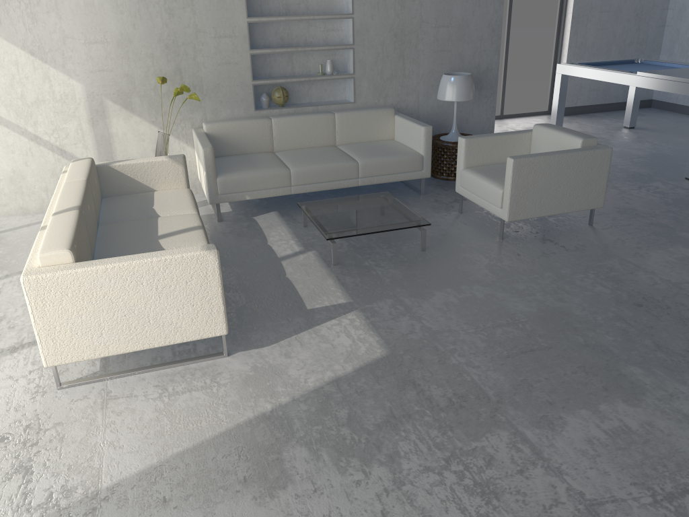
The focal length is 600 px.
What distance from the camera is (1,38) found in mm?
4459

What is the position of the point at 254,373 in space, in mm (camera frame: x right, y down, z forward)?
(-419, 535, 2785)

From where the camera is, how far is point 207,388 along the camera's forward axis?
268 cm

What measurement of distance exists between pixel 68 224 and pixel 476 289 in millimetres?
2210

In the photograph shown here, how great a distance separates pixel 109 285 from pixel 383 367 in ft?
4.19

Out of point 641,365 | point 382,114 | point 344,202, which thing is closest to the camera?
point 641,365

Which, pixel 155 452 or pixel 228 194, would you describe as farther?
pixel 228 194

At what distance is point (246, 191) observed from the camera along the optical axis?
463 centimetres

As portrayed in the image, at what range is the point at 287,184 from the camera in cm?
471

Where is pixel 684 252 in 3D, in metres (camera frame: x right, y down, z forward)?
(2.23, -0.04, 3.91)

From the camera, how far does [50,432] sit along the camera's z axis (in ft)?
8.00

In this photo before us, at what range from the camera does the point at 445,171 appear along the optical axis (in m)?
5.68

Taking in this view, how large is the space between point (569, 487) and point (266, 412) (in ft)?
3.96

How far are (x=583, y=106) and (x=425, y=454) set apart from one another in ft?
23.9

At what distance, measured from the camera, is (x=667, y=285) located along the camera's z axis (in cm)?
349

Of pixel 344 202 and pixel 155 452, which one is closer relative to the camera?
pixel 155 452

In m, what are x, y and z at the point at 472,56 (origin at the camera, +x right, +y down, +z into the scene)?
(1.22, -1.93, 5.69)

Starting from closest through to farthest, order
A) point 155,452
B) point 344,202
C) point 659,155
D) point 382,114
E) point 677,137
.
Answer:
point 155,452 < point 344,202 < point 382,114 < point 659,155 < point 677,137

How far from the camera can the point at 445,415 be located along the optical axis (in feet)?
8.12

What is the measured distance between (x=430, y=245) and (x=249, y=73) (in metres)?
2.28

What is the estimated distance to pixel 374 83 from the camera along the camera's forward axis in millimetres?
5491

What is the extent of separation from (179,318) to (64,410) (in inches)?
24.0

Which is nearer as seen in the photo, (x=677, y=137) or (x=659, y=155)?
(x=659, y=155)
